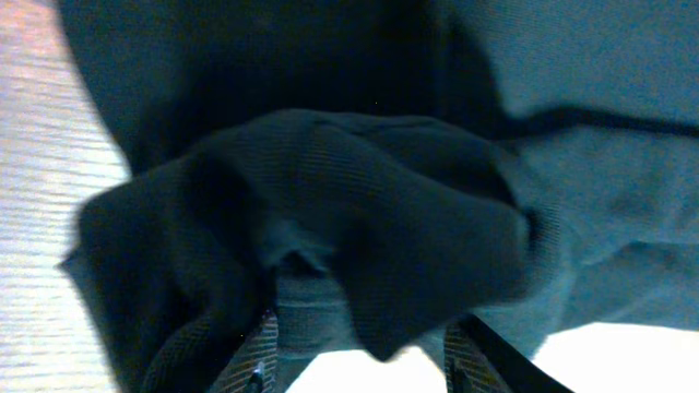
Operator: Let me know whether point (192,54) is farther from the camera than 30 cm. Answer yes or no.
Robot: no
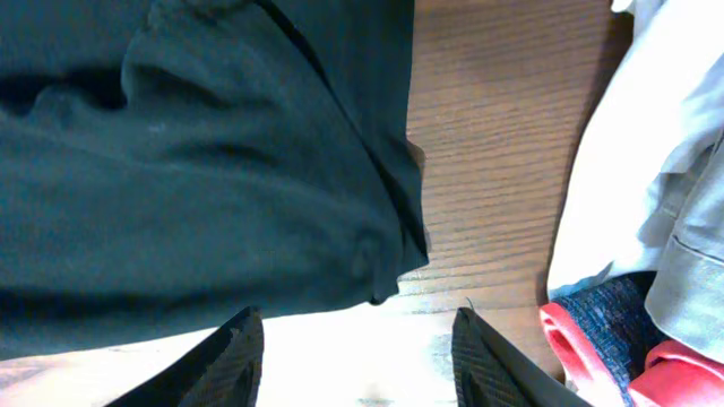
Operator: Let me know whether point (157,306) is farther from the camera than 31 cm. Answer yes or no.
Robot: no
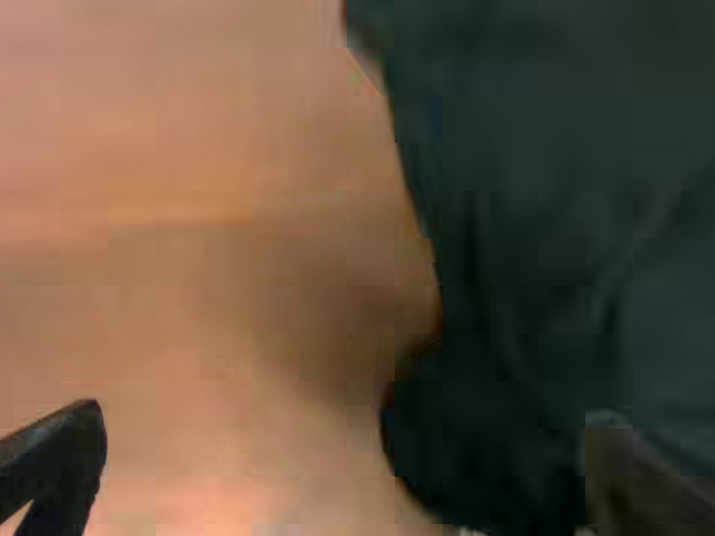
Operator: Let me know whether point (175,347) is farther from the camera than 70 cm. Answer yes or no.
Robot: no
